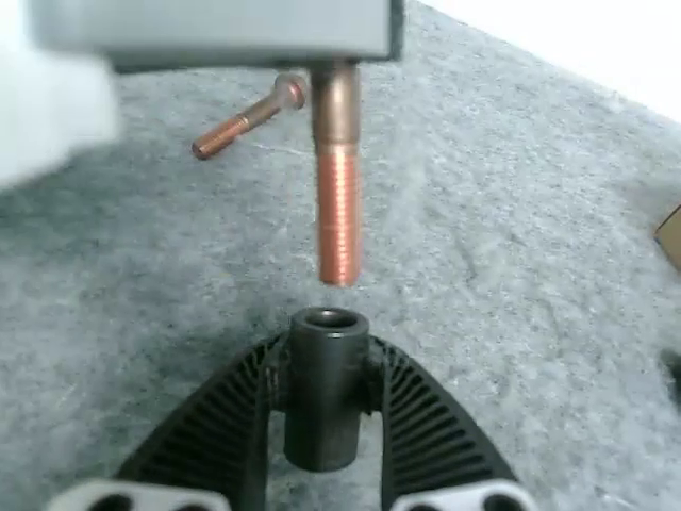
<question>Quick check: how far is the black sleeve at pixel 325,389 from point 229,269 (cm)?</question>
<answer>9.4 cm</answer>
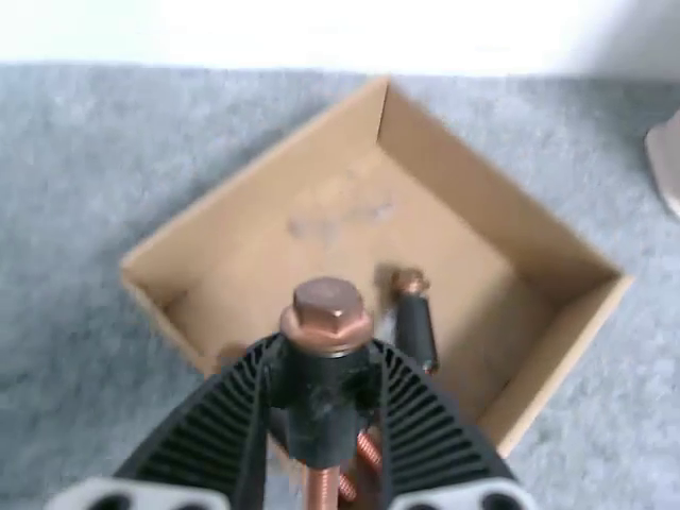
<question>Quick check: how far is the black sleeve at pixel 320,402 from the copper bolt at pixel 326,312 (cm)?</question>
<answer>2.1 cm</answer>
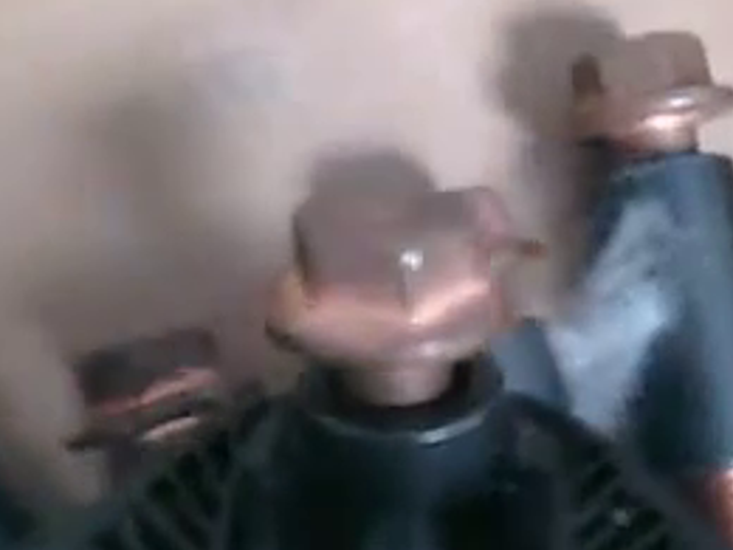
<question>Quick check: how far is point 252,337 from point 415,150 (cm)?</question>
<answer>3.1 cm</answer>
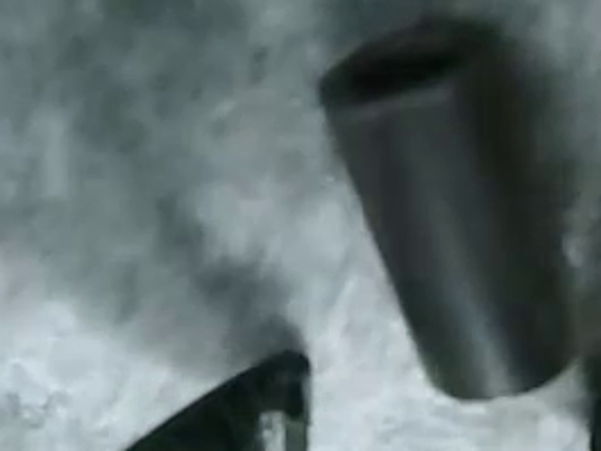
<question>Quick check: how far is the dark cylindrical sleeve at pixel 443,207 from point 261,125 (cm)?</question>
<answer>2.4 cm</answer>
